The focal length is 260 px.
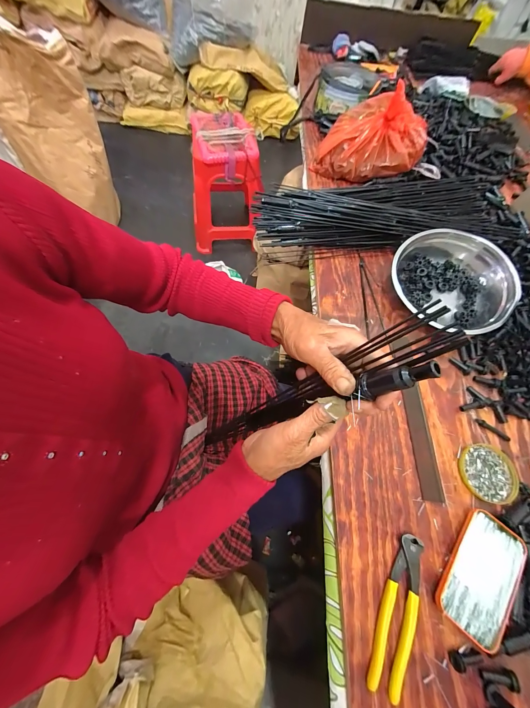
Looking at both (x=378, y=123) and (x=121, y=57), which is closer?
(x=378, y=123)

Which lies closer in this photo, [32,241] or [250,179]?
[32,241]

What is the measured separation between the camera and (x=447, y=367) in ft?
1.60

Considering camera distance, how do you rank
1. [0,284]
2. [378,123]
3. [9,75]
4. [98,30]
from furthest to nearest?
1. [98,30]
2. [9,75]
3. [378,123]
4. [0,284]

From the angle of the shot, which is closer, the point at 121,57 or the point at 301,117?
the point at 301,117

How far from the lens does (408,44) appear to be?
971 millimetres

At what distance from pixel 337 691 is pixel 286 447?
33.7 cm

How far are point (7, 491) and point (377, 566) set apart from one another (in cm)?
41.9

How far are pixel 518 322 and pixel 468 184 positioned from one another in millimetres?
362

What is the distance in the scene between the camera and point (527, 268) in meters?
0.57

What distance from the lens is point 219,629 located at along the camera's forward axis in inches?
20.49

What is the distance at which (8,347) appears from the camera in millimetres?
165

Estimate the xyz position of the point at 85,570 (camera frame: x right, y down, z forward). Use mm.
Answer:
(-179, 216, 260)

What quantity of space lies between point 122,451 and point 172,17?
2.57 m

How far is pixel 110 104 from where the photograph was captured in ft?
6.03

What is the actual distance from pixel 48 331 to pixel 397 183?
30.58 inches

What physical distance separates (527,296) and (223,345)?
1.06 m

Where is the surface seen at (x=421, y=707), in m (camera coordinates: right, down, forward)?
(0.181, 0.409, 0.301)

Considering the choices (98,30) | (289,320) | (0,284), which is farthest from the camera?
(98,30)

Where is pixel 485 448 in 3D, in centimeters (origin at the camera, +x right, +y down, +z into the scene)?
(35.8, 15.3, 42.1)

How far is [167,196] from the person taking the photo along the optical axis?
175.3 cm

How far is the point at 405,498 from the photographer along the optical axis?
0.39m

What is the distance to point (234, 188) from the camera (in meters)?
1.59
